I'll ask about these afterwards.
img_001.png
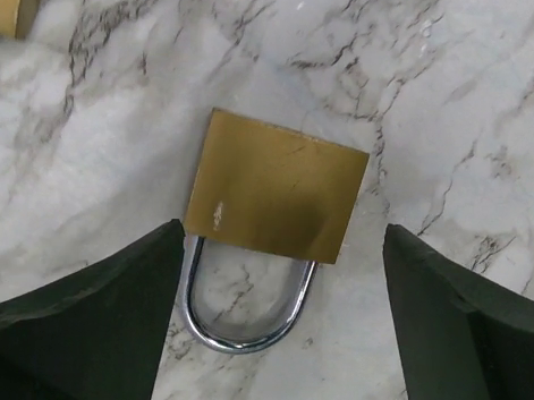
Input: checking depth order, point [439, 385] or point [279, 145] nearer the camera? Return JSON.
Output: {"estimate": "point [439, 385]"}
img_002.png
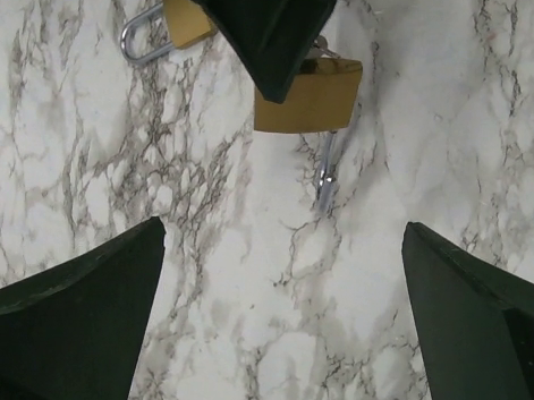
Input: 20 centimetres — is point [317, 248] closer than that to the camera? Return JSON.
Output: {"estimate": false}
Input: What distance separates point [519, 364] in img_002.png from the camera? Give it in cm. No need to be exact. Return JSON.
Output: {"estimate_cm": 7}
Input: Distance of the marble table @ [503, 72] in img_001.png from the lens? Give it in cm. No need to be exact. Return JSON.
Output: {"estimate_cm": 20}
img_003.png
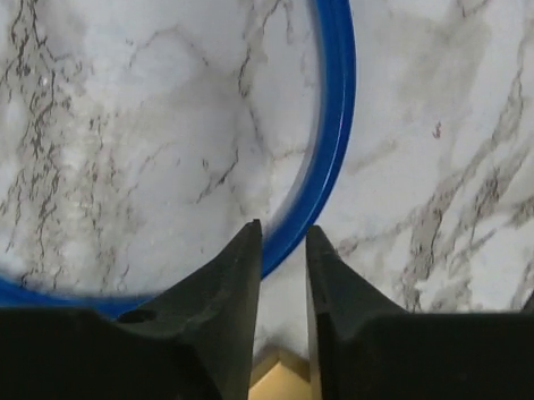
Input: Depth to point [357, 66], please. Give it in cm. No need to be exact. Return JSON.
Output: {"estimate_cm": 18}
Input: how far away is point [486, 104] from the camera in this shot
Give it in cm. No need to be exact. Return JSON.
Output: {"estimate_cm": 19}
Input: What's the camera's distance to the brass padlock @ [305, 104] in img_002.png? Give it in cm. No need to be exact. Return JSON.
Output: {"estimate_cm": 28}
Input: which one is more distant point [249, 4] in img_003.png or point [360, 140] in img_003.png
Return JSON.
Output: {"estimate": "point [360, 140] in img_003.png"}
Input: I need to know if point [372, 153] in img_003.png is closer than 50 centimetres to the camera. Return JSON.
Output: {"estimate": true}
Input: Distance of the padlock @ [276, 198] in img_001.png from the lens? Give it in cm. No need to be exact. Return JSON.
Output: {"estimate_cm": 18}
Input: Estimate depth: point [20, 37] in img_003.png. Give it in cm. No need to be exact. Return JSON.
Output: {"estimate_cm": 16}
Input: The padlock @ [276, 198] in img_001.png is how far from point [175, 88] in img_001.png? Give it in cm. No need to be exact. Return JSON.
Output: {"estimate_cm": 6}
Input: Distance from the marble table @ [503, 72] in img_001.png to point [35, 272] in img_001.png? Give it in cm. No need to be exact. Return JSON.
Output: {"estimate_cm": 22}
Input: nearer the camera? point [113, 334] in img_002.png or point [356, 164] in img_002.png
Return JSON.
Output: {"estimate": "point [113, 334] in img_002.png"}
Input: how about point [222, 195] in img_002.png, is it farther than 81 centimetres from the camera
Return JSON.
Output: {"estimate": false}
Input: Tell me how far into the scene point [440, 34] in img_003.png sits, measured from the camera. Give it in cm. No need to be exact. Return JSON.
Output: {"estimate_cm": 18}
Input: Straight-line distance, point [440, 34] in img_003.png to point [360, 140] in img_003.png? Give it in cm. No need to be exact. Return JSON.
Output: {"estimate_cm": 6}
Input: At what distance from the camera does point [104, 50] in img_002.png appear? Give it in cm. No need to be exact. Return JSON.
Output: {"estimate_cm": 48}
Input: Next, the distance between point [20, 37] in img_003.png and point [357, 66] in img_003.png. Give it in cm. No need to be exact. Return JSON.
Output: {"estimate_cm": 12}
